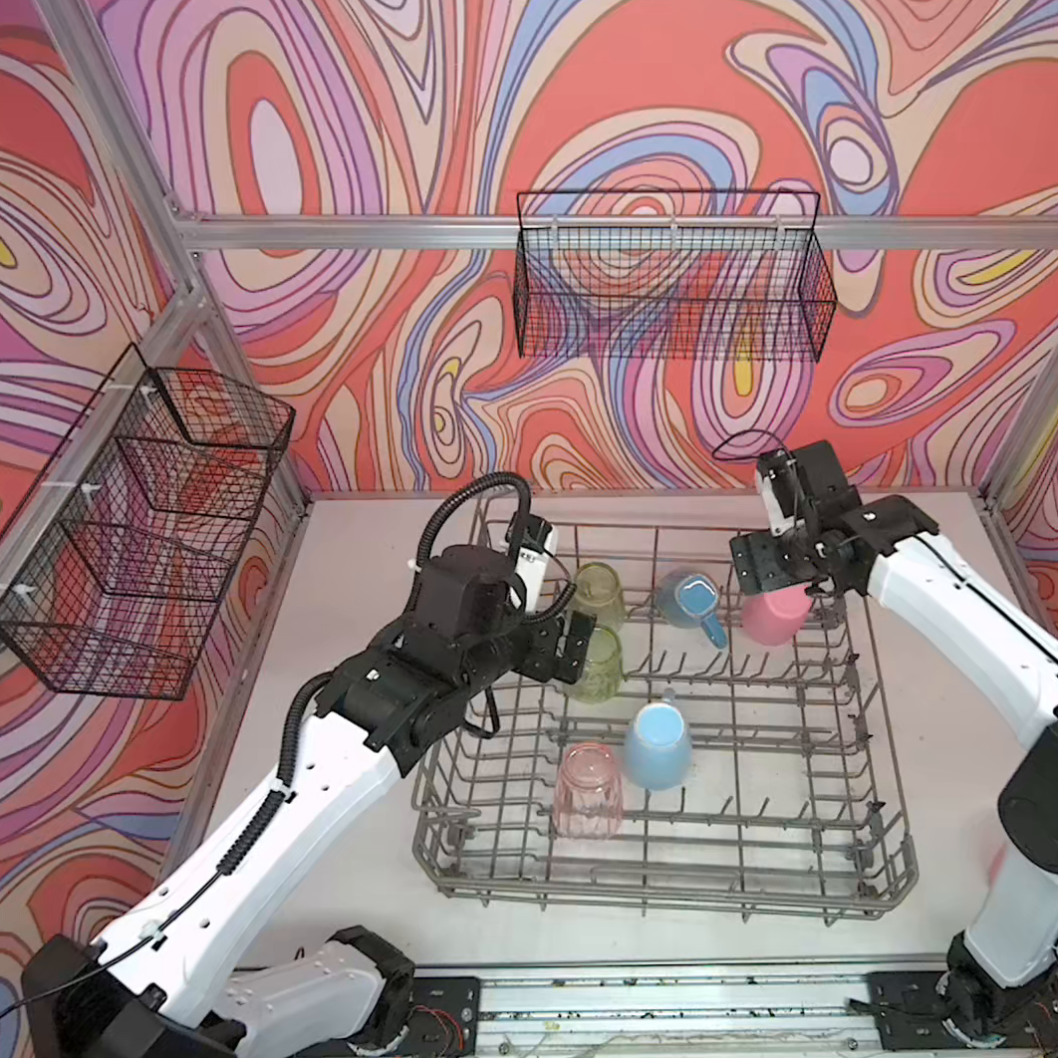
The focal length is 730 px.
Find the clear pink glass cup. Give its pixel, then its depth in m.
(589, 785), 0.784 m
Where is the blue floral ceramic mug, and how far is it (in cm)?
(684, 599), 89.8 cm
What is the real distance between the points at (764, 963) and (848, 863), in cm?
14.7
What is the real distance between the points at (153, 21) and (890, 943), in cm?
125.8
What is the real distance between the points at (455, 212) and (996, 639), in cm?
80.3
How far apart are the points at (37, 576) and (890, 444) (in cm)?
115.8
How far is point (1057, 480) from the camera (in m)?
1.130
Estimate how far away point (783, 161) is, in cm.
89.8
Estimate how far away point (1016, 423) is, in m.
1.197
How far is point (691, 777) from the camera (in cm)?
91.8
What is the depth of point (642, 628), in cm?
102.2
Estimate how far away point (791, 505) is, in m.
0.694
